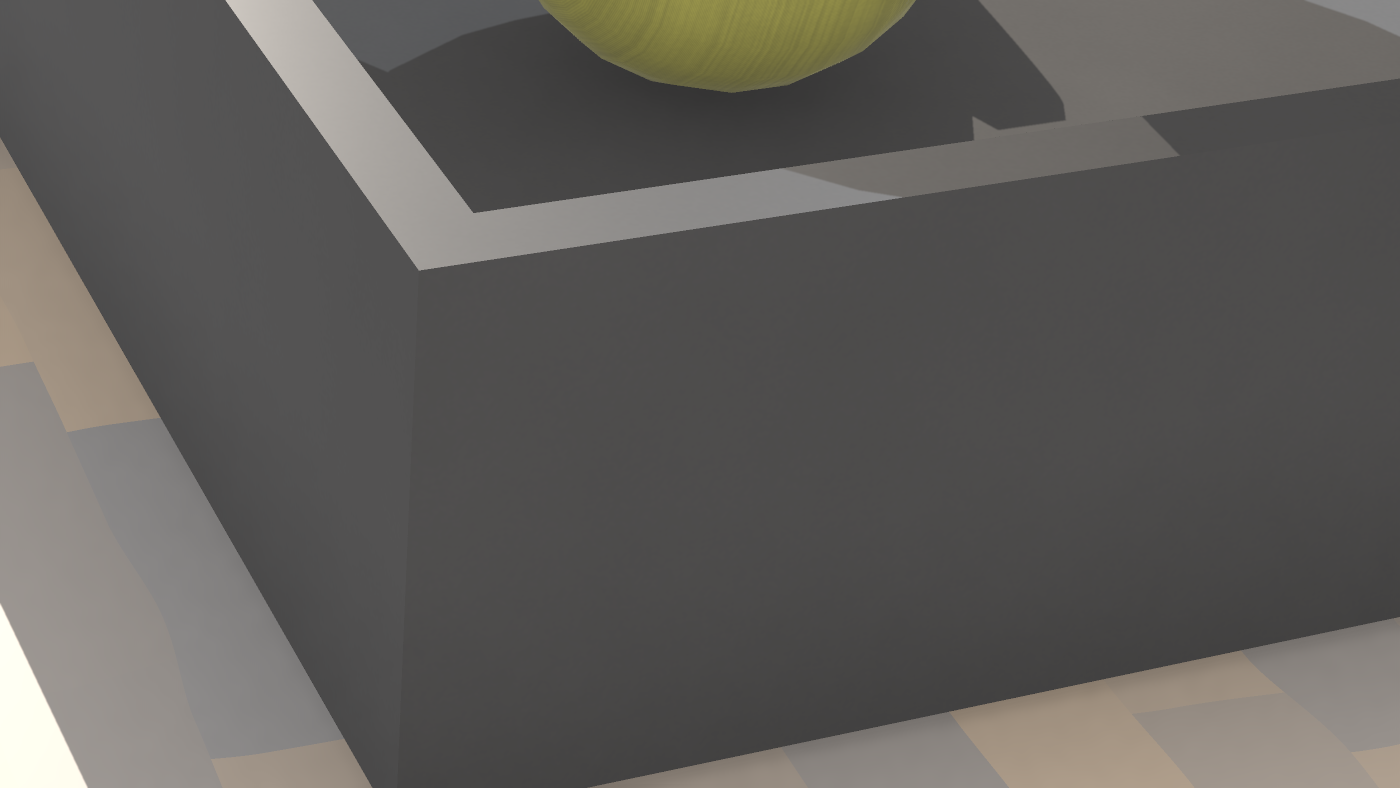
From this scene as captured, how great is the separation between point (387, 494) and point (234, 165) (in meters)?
0.057

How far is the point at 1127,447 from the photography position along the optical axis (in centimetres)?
45.3

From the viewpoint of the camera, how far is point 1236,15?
633 mm

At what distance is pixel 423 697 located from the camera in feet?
1.403

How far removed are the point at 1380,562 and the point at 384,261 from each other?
147mm

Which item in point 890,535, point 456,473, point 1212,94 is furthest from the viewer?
point 1212,94

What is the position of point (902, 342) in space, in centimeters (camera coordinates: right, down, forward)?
(2.3, -0.6, 43.0)

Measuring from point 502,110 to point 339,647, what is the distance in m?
0.157

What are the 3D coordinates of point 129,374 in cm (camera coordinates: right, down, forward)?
(-7.9, -0.3, 52.0)

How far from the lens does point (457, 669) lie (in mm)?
428

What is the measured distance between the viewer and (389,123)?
16.71 inches

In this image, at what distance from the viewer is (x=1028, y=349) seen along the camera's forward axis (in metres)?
0.438

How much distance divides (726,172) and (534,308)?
17.0cm

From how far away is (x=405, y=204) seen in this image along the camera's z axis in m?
0.409

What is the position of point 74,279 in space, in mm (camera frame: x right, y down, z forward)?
(-90, -17, 541)

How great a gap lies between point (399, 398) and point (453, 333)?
0.012m

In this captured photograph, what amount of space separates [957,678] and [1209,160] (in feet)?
0.239

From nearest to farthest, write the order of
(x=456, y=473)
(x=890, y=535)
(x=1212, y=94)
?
(x=456, y=473)
(x=890, y=535)
(x=1212, y=94)

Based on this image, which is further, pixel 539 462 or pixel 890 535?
pixel 890 535

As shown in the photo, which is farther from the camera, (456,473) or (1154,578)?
(1154,578)

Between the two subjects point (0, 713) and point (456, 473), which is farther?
point (0, 713)

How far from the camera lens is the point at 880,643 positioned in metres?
0.453

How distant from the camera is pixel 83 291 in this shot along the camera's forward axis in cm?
53.8
